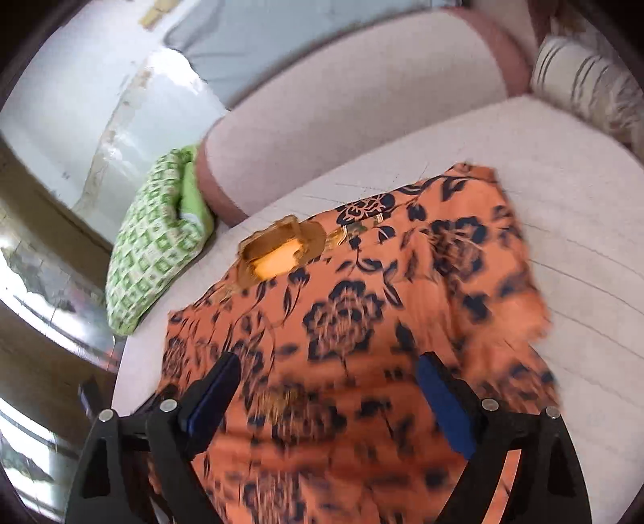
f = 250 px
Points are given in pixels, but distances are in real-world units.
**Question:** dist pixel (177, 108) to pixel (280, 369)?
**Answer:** approximately 82.3cm

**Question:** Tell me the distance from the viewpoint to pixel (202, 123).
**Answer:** approximately 58.5cm

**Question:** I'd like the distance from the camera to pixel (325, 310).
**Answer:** approximately 20.9cm

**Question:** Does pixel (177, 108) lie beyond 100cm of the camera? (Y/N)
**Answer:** N

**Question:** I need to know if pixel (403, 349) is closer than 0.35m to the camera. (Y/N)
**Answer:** Y

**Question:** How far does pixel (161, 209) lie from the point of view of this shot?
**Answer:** approximately 43.9cm

